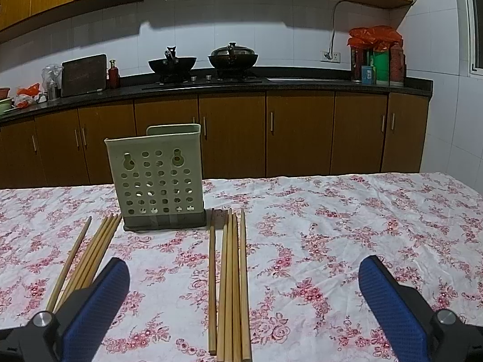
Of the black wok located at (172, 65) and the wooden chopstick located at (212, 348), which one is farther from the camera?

the black wok

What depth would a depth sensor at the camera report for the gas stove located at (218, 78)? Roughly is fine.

approximately 172cm

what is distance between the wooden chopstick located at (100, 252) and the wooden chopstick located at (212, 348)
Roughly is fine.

approximately 22cm

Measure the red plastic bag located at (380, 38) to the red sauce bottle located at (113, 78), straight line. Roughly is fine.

approximately 207cm

